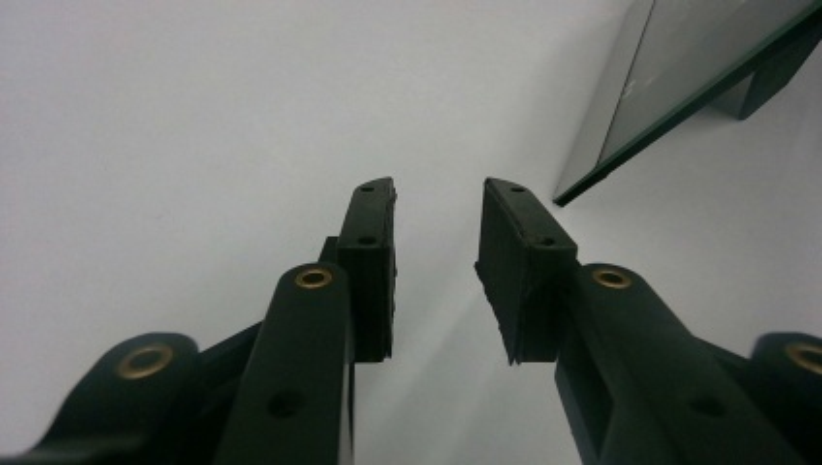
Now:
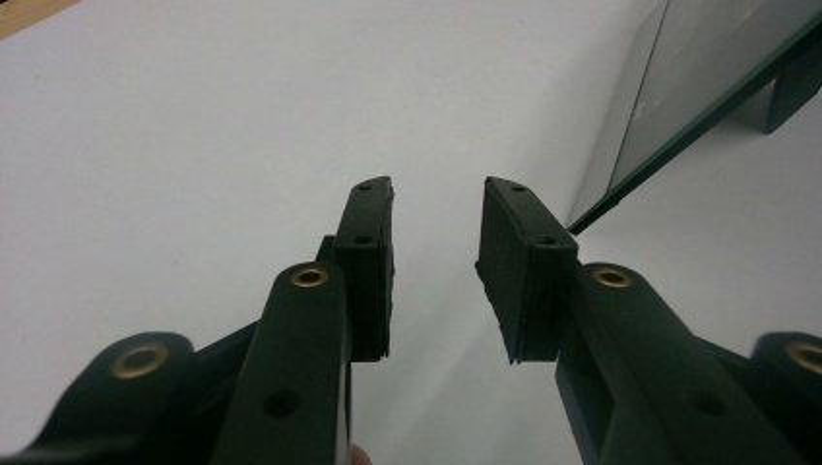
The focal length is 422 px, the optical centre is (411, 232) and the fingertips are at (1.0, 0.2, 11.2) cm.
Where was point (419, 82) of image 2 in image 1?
[411, 48]
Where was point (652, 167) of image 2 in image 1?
[640, 144]
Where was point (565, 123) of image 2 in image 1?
[555, 97]
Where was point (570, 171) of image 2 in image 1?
[559, 145]
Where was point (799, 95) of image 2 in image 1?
[772, 86]
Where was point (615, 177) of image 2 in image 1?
[605, 151]
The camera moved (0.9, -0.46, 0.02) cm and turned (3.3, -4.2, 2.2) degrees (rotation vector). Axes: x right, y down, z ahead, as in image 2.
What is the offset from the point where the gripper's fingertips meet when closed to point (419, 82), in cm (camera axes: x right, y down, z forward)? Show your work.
In image 1: (411, 48)
Lens distortion: small
With the camera's turn undone = (411, 48) rotated by (-3.3, 4.2, -2.2) degrees = (435, 75)
Parallax in x = 435 - 419 = 16 px
Pixels from centre = 435 - 411 = 24 px
Depth = (focal length * move right - pixels from centre * move ahead) / parallax = (422 * 0.9 - 24 * 0.02) / 16 = (379.8 - 0.48) / 16 = 379.32 / 16 = 23.7 cm
Right of the camera = (x - centre x) * depth / focal length = (419 - 411) * 23.7 / 422 = 0.4 cm
Down from the camera = (y - centre y) * depth / focal length = (82 - 232) * 23.7 / 422 = -8.4 cm
From the fingertips = (right, down, depth) - fingertips = (0.4, -8.4, 23.7) - (1.0, 0.2, 11.2) = (-0.6, -8.6, 12.5) cm
Between the fingers? no
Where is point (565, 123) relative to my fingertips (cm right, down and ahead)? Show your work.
In image 1: (555, 97)
Lens distortion: small
With the camera's turn undone = (555, 97) rotated by (-3.3, 4.2, -2.2) degrees = (583, 114)
Parallax in x = 583 - 565 = 18 px
Pixels from centre = 583 - 411 = 172 px
Depth = (focal length * move right - pixels from centre * move ahead) / parallax = (422 * 0.9 - 172 * 0.02) / 18 = (379.8 - 3.44) / 18 = 376.36 / 18 = 20.9 cm
Right of the camera = (x - centre x) * depth / focal length = (565 - 411) * 20.9 / 422 = 7.6 cm
Down from the camera = (y - centre y) * depth / focal length = (123 - 232) * 20.9 / 422 = -5.4 cm
From the fingertips = (right, down, depth) - fingertips = (7.6, -5.4, 20.9) - (1.0, 0.2, 11.2) = (6.6, -5.6, 9.7) cm
Between the fingers? no
